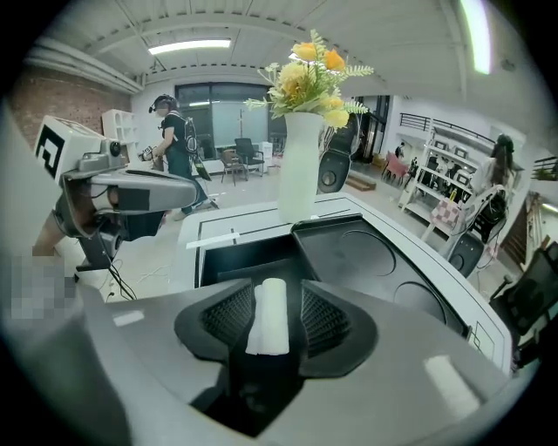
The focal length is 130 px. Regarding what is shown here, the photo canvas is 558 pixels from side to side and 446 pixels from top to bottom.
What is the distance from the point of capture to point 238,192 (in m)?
2.435

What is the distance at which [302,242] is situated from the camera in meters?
0.170

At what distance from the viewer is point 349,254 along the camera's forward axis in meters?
0.153

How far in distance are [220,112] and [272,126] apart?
151.5 cm

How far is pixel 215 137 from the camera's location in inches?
121.36

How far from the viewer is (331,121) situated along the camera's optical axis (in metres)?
0.224

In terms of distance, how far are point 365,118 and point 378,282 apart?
5.358 meters

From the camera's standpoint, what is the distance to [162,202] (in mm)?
99

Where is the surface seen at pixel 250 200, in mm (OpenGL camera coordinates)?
(-482, 307, -2195)

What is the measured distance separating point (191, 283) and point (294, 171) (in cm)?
27.8

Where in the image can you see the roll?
(268,318)

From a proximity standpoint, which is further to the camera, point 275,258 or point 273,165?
point 273,165

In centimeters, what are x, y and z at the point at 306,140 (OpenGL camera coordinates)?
(5.2, 14.9, -22.6)

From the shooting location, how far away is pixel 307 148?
233mm

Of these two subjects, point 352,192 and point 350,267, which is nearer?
point 350,267

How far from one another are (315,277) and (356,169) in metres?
4.824

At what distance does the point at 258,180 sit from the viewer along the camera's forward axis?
3.060m

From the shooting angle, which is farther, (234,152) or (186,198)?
(234,152)
